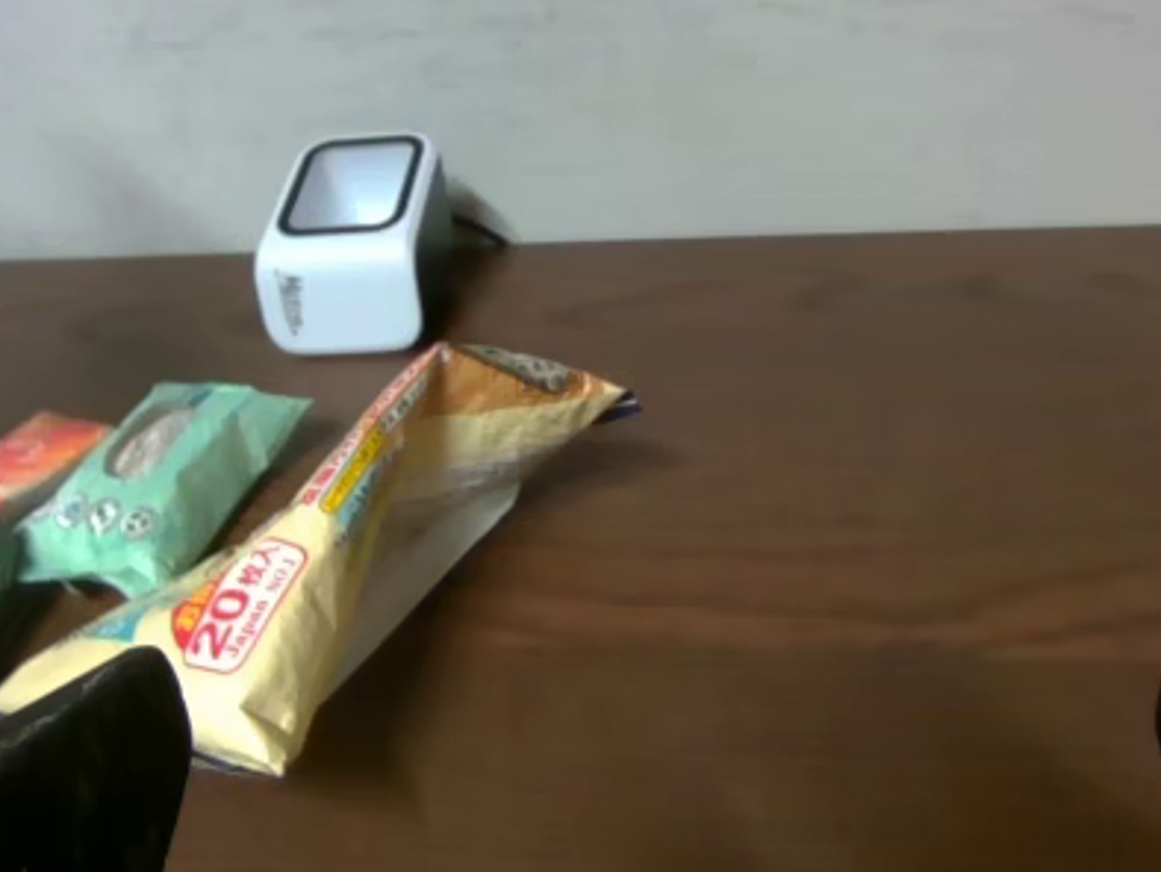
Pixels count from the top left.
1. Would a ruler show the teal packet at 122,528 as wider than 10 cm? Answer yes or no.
No.
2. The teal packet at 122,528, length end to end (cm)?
10.3 cm end to end.
